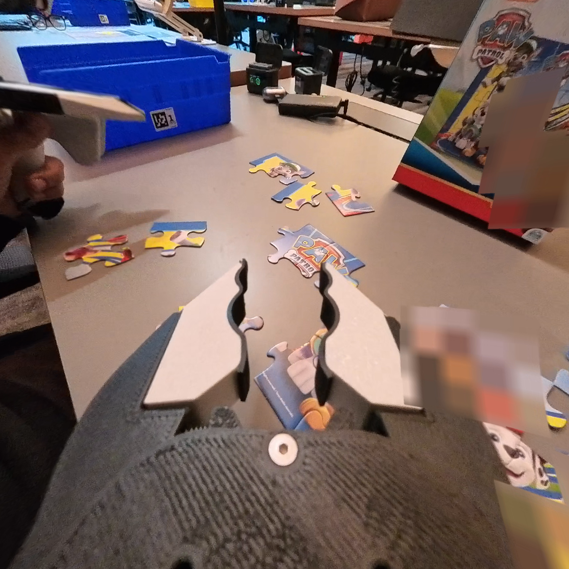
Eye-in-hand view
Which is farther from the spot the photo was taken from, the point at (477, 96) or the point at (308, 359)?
point at (477, 96)
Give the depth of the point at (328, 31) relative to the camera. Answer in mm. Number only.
1779
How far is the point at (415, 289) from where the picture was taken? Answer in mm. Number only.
228
